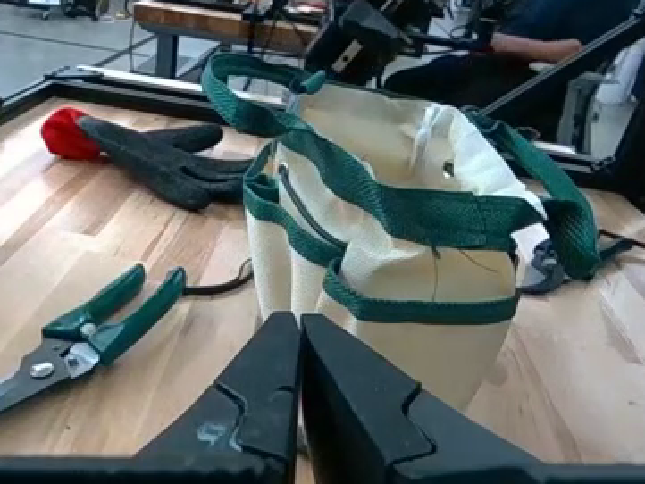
Does the spot at pixel (72, 318) appear closer to the camera than the spot at pixel (147, 256) in this picture? (yes/no) Answer: yes
Which object, the spot at pixel (133, 438) or the spot at pixel (547, 93), has more distance to the camera? Answer: The spot at pixel (547, 93) is deeper.
What's the distance from my viewpoint to the spot at pixel (576, 404)? Answer: 37.1 cm from the camera.
Quick one: depth of the spot at pixel (220, 11)? Answer: That's 134.5 cm.
How far does the camera sit from the spot at pixel (133, 427)? Answer: The depth is 27.7 cm.
What's the straight distance from the spot at pixel (547, 93) over to the spot at pixel (72, 318)? Answer: My estimate is 64.1 cm.
